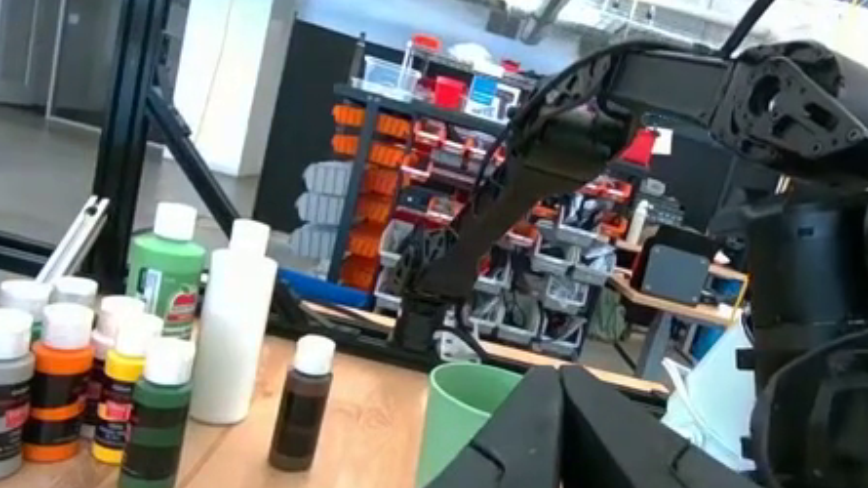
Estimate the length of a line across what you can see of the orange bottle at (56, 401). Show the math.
Real span ≈ 10.4 cm
Edges: (49, 461), (69, 302)
Span in the image = √((69 − 49)² + (461 − 302)²) = 160 px
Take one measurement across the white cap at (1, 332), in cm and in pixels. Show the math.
Real span ≈ 2.8 cm
Edges: (1, 309), (1, 358)
Span in the image = 358 − 309 = 49 px
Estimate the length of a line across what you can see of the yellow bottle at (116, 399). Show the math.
Real span ≈ 10.1 cm
Edges: (98, 458), (143, 315)
Span in the image = √((143 − 98)² + (458 − 315)²) = 150 px
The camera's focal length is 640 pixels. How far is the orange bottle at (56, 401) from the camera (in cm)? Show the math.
Depth = focal length × real span ÷ span in the image = 640 × 10.4 ÷ 160 = 41.6 cm
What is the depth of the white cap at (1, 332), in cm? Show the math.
Depth = focal length × real span ÷ span in the image = 640 × 2.8 ÷ 49 = 36.6 cm
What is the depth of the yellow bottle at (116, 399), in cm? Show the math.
Depth = focal length × real span ÷ span in the image = 640 × 10.1 ÷ 150 = 43.1 cm
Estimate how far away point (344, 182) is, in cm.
252.1
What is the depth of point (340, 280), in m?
2.592
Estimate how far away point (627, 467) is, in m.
0.069
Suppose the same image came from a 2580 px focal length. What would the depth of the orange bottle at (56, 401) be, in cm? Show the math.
Depth = focal length × real span ÷ span in the image = 2580 × 10.4 ÷ 160 = 167.7 cm
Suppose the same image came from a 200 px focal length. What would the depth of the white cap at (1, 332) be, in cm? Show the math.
Depth = focal length × real span ÷ span in the image = 200 × 2.8 ÷ 49 = 11.4 cm
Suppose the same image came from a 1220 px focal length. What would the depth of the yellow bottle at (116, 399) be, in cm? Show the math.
Depth = focal length × real span ÷ span in the image = 1220 × 10.1 ÷ 150 = 82.1 cm
